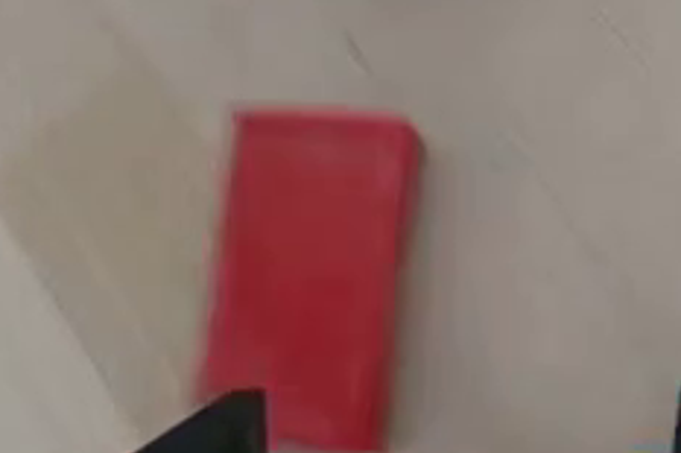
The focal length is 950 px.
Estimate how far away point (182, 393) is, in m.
0.191
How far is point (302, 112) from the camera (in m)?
0.177
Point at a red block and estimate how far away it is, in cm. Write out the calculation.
Pixel: (314, 276)
Edge pixels: (287, 441), (331, 108)
Apparent span = √((331 - 287)² + (441 - 108)²) = 336 px
Real span ≈ 6.1 cm
Distance from the camera = focal length × real span / apparent span = 950 × 6.1 / 336 = 17.2 cm
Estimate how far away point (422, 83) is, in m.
0.188
